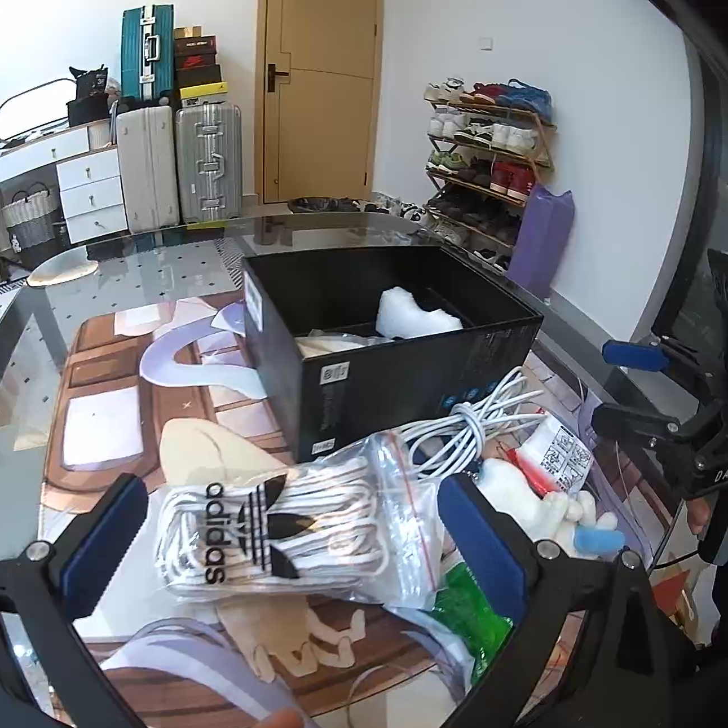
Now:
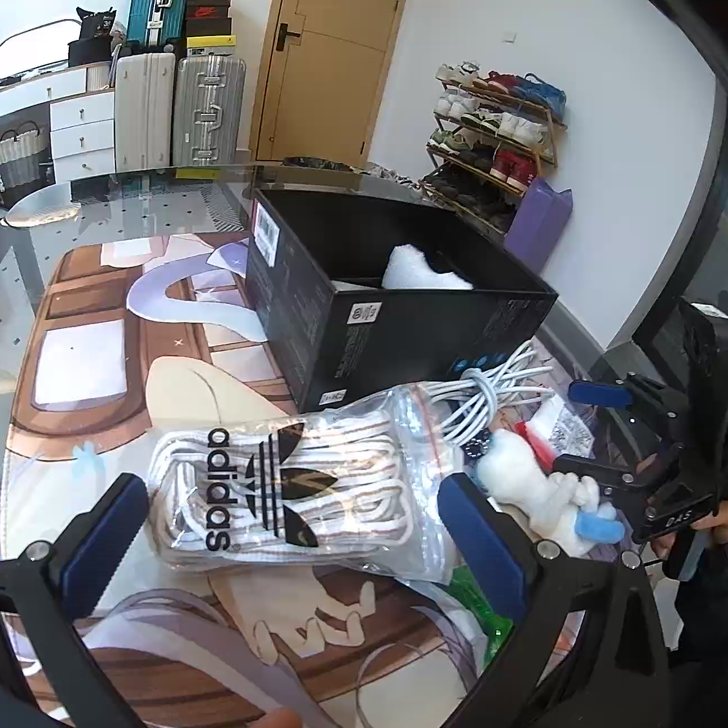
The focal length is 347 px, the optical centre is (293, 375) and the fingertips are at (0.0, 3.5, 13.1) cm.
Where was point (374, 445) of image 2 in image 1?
[350, 489]
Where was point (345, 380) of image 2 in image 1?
[332, 430]
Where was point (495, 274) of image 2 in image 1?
[484, 304]
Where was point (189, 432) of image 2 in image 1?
[191, 487]
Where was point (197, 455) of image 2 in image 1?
[197, 506]
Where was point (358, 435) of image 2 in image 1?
[336, 481]
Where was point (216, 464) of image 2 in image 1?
[213, 513]
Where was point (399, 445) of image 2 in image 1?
[376, 486]
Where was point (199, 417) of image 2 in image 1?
[207, 472]
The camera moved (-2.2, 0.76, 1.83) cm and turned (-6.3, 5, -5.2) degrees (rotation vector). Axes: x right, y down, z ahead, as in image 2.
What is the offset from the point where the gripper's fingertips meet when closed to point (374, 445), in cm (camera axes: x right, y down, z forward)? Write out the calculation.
In image 1: (350, 489)
Lens distortion: small
Corrected for the turn = (350, 489) rotated by (6.3, -5, 5.2) degrees = (310, 450)
Shift in x = 310 − 374 = -64 px
Pixels from centre = 310 − 293 = 17 px
Depth = (focal length × move right − pixels from centre × move ahead) / shift = (347 × (-2.2) − 17 × 1.83) / (-64) = (-763.4 − 31.11) / (-64) = -794.51 / (-64) = 12.4 cm
Right of the camera = (x − centre x) × depth / focal length = (374 − 293) × 12.4 / 347 = 2.9 cm
Down from the camera = (y − centre y) × depth / focal length = (445 − 375) × 12.4 / 347 = 2.5 cm
Offset = (right, down, depth) − fingertips = (2.9, 2.5, 12.4) − (0.0, 3.5, 13.1) = (2.9, -1.0, -0.7) cm
Between the fingers? maybe
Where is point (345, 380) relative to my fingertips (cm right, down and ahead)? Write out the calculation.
In image 1: (332, 430)
Lens distortion: small
Corrected for the turn = (332, 430) rotated by (6.3, -5, 5.2) degrees = (298, 393)
Shift in x = 298 − 345 = -47 px
Pixels from centre = 298 − 293 = 5 px
Depth = (focal length × move right − pixels from centre × move ahead) / shift = (347 × (-2.2) − 5 × 1.83) / (-47) = (-763.4 − 9.15) / (-47) = -772.55 / (-47) = 16.4 cm
Right of the camera = (x − centre x) × depth / focal length = (345 − 293) × 16.4 / 347 = 2.5 cm
Down from the camera = (y − centre y) × depth / focal length = (380 − 375) × 16.4 / 347 = 0.2 cm
Offset = (right, down, depth) − fingertips = (2.5, 0.2, 16.4) − (0.0, 3.5, 13.1) = (2.5, -3.3, 3.3) cm
Between the fingers? no
